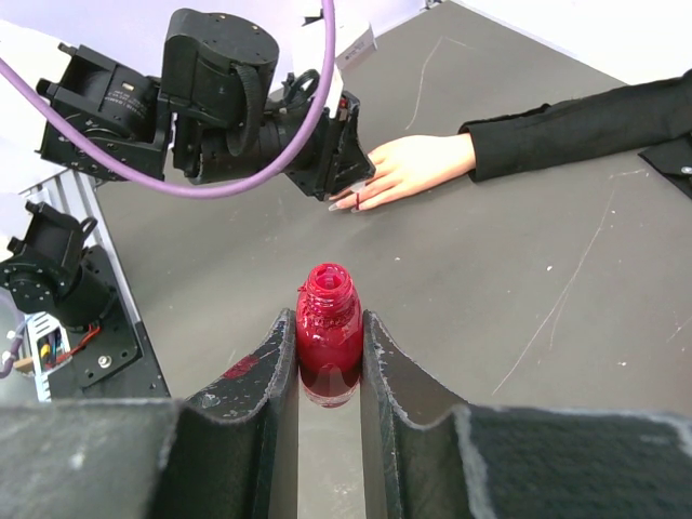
| point column 94, row 110 or the open red polish bottle at column 330, row 314 farther away | Point column 94, row 110 |
| camera range to point column 117, row 243 | 58.0 cm |
| est. distance the open red polish bottle at column 330, row 314 to point column 351, row 21 | 28.5 cm |
| camera depth of point column 410, row 149 | 52.3 cm |
| point column 351, row 21 z distance from camera | 31.9 cm |
| measured depth of point column 581, row 111 | 49.8 cm |
| point column 410, row 282-point column 124, row 22 closer to camera | Point column 410, row 282 |
